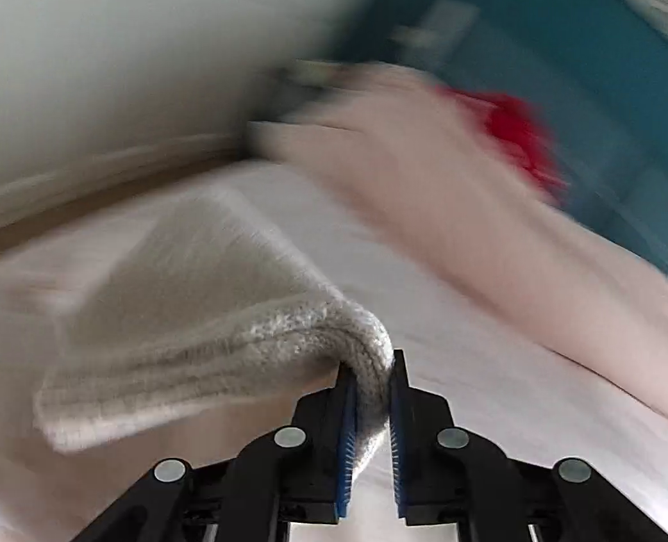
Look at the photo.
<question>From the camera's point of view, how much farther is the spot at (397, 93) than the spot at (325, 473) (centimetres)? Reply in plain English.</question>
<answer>The spot at (397, 93) sits 87.2 centimetres further back.</answer>
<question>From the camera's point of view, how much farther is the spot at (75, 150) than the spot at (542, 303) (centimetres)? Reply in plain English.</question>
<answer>The spot at (75, 150) sits 16.8 centimetres further back.</answer>
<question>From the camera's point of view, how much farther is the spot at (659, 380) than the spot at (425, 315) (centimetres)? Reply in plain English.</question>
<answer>The spot at (659, 380) sits 17.8 centimetres further back.</answer>
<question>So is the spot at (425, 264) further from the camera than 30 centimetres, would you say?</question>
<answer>Yes.</answer>
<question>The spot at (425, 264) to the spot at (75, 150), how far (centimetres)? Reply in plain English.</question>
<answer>Roughly 92.2 centimetres in a straight line.</answer>
